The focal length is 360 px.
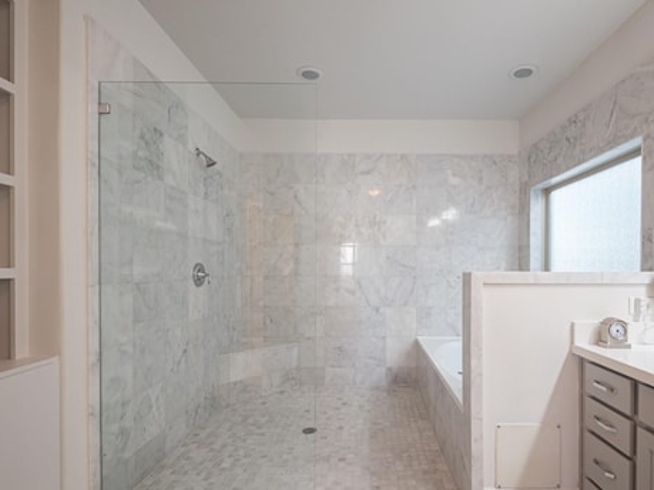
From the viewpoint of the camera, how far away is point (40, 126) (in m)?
1.53

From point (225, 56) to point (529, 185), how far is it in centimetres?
271

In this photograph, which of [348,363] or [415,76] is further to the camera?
[348,363]

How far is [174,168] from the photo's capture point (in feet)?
6.58

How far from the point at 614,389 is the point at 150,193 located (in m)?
2.22

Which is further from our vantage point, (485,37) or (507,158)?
(507,158)

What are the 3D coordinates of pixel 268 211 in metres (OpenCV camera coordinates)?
(-0.28, -0.18, 1.90)

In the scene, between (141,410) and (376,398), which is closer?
(141,410)

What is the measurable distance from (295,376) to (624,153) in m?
2.38

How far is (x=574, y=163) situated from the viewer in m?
2.36

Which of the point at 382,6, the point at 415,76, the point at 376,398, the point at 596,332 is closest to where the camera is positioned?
the point at 596,332

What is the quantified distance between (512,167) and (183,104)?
9.48ft

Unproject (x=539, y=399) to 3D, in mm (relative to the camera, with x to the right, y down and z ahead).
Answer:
(946, 684, 1503)

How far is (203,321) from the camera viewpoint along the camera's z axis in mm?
2024

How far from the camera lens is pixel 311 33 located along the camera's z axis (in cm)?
214

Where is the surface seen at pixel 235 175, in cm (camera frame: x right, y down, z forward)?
(-46, -37, 196)

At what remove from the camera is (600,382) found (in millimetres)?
1304

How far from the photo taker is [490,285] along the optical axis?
59.3 inches

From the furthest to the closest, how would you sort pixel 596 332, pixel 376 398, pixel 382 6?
pixel 376 398, pixel 382 6, pixel 596 332

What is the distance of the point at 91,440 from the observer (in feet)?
5.49

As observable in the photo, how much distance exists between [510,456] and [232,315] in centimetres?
146

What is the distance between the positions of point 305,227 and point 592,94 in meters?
2.06

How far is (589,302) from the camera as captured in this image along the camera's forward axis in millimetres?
1459
